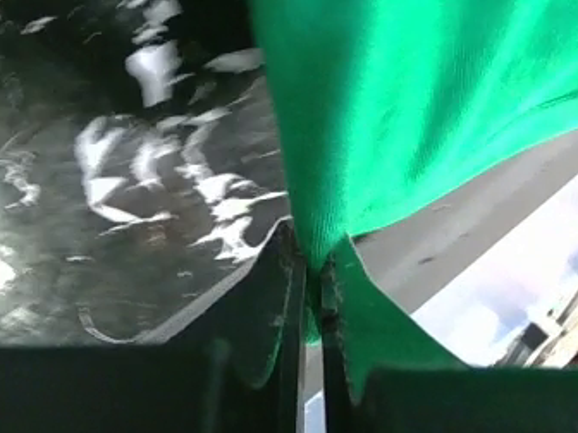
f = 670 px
Prompt: Report the depth value at point <482, 93>. Report lengths in centimetres. No need to be exact.
Response: Close to 16 centimeters.

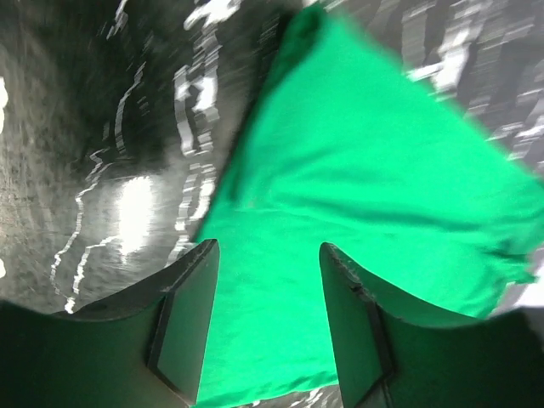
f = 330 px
Prompt: Report the depth value at point <338, 69>. Report lengths in centimetres. No need to be exact.
Response: Close to 20 centimeters.

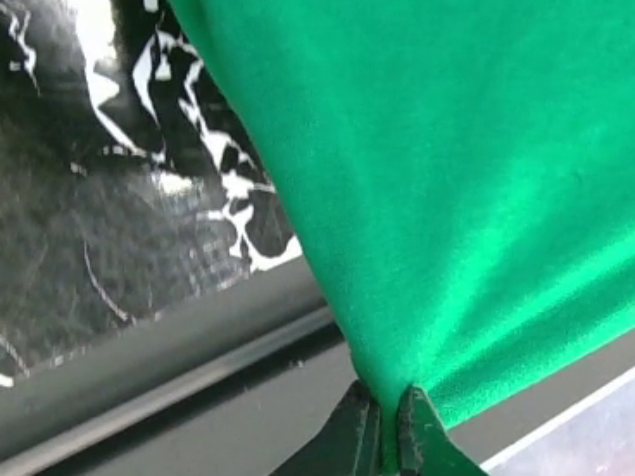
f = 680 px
Prompt: Report the depth value at point <123, 57>. Report lengths in centimetres. No need to be exact.
Response: Close to 17 centimeters.

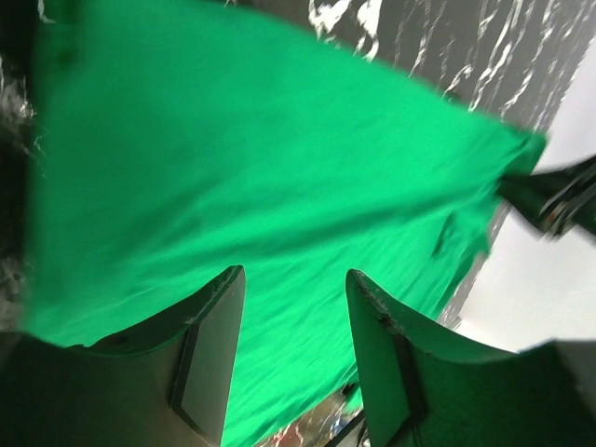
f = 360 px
Prompt: Report the depth value at point <480, 220>. Report lengths in centimetres. No need to be exact.
Response: Close to 48 centimeters.

